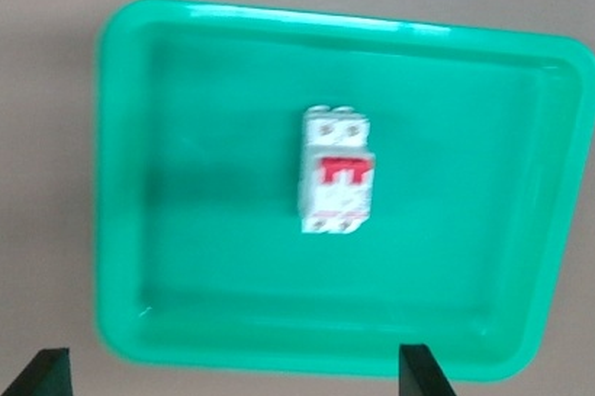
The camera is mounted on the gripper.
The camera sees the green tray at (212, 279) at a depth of 42.3 cm.
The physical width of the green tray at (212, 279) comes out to 32.4 cm.
